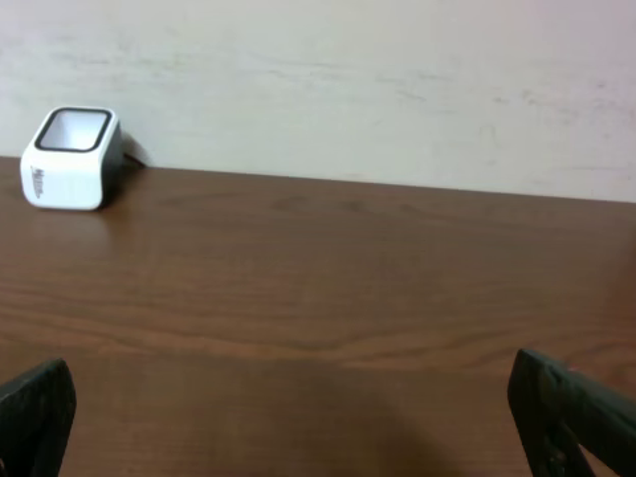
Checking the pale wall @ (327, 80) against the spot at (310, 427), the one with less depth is the spot at (310, 427).
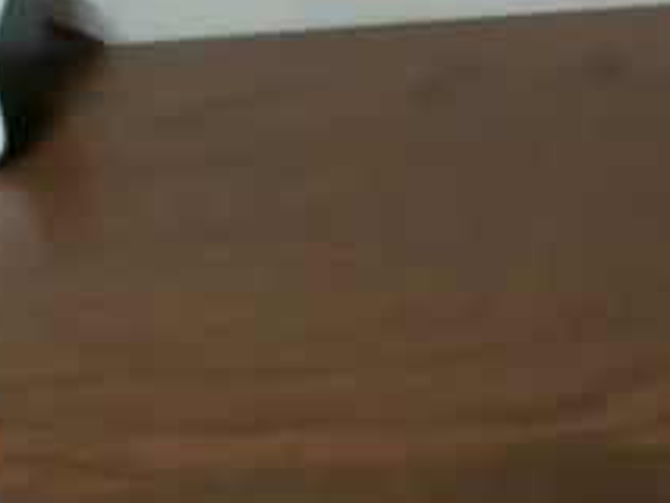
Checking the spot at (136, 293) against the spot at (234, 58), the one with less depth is the spot at (136, 293).
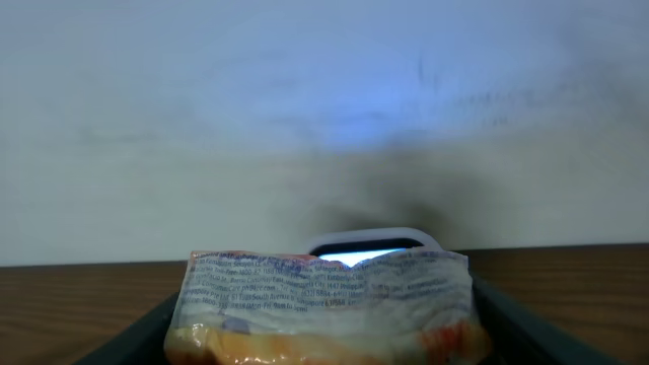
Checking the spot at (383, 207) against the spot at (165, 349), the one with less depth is the spot at (165, 349).
